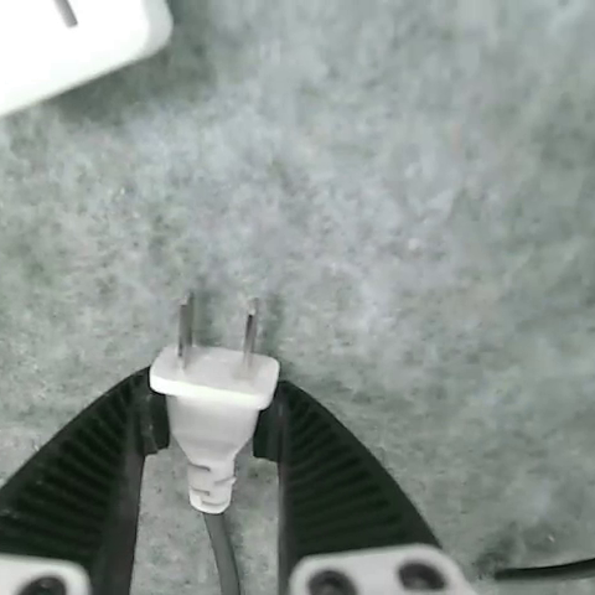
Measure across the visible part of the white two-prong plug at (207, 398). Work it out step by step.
True size ≈ 2.3 cm
Endpoints: (150, 375), (257, 419)
Size in the image = √((257 - 150)² + (419 - 375)²) = 116 px
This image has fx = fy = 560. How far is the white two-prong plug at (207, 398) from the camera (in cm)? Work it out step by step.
Distance from the camera = focal length · true size / size in the image = 560 · 2.3 / 116 = 11.1 cm
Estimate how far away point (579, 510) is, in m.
0.131
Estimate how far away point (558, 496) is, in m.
0.130
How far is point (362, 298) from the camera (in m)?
0.110
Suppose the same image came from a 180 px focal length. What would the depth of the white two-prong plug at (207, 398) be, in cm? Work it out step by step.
Distance from the camera = focal length · true size / size in the image = 180 · 2.3 / 116 = 3.6 cm
